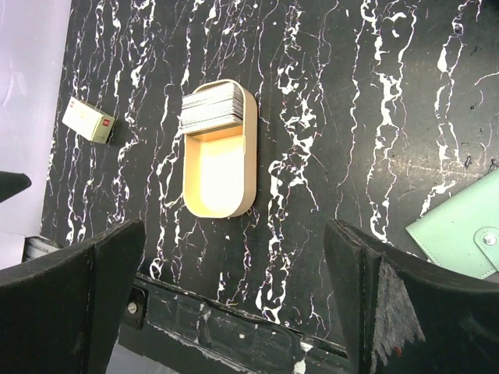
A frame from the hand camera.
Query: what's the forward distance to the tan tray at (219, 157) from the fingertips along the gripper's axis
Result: 248 mm
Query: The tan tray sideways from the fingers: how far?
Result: Left 33 mm
